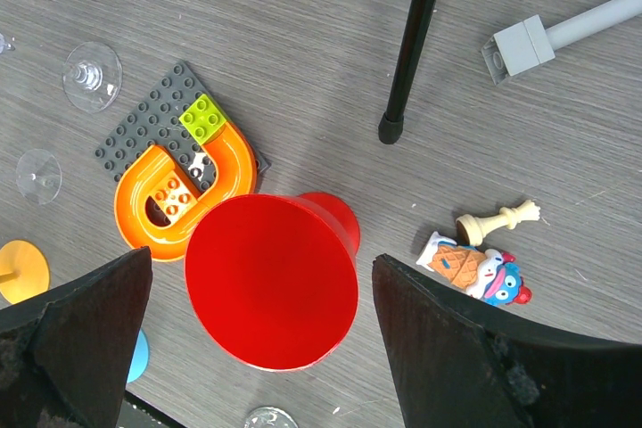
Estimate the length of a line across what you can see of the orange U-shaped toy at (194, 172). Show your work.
True size ≈ 14.5 cm
Opposite edges: (124, 239), (239, 131)
Size in pixels = √((239 − 124)² + (239 − 131)²) = 158 px
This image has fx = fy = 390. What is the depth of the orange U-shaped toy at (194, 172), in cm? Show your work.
Distance from the camera = focal length × true size / size in pixels = 390 × 14.5 / 158 = 35.8 cm
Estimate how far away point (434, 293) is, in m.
0.099
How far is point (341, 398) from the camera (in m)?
0.343
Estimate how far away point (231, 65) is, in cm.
34.5
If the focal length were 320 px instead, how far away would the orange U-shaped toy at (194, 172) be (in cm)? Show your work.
Distance from the camera = focal length × true size / size in pixels = 320 × 14.5 / 158 = 29.4 cm
